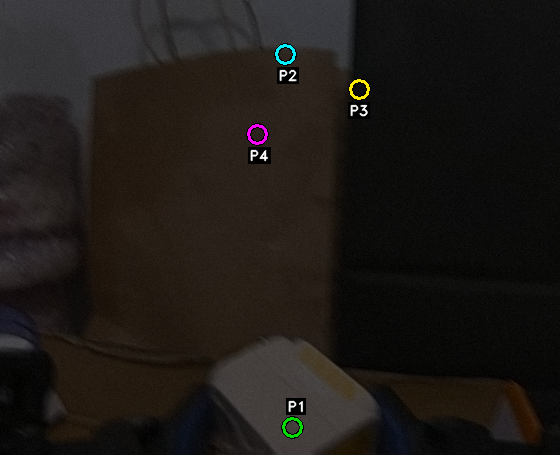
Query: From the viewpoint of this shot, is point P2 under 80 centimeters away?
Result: yes
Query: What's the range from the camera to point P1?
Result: 11.6 centimeters
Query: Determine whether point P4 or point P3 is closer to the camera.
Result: point P3
